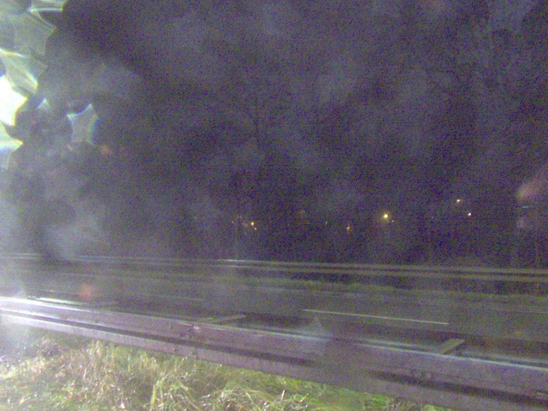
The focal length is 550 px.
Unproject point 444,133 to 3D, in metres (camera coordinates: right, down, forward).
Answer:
(8.00, -3.28, 26.51)

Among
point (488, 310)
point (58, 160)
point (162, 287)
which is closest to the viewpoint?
point (488, 310)

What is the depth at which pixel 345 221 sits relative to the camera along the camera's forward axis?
3745 centimetres

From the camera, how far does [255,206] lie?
47167 mm

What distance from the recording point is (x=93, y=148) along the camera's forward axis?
48600 mm

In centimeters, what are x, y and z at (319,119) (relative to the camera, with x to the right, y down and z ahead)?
(281, -525, 3525)

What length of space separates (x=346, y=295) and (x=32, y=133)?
67102mm

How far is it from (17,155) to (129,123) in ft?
107

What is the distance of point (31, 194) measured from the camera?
34771 millimetres

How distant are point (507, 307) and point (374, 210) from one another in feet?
66.1

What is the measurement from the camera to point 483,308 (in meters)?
12.8

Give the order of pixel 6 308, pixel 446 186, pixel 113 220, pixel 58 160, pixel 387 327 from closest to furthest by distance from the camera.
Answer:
pixel 6 308
pixel 387 327
pixel 446 186
pixel 113 220
pixel 58 160

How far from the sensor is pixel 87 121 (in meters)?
56.6

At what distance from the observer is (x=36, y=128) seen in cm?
7100

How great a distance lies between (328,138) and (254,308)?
27906 mm

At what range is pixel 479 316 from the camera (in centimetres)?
1054

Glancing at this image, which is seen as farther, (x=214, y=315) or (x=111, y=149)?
(x=111, y=149)

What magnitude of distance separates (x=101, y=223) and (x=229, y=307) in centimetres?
2345

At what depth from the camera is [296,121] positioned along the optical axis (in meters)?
36.9

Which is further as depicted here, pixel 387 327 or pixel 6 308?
pixel 387 327

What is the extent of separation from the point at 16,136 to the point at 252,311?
69.9m

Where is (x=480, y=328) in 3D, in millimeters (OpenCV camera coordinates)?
(3289, 1917, 8913)

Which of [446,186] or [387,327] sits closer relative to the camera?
[387,327]
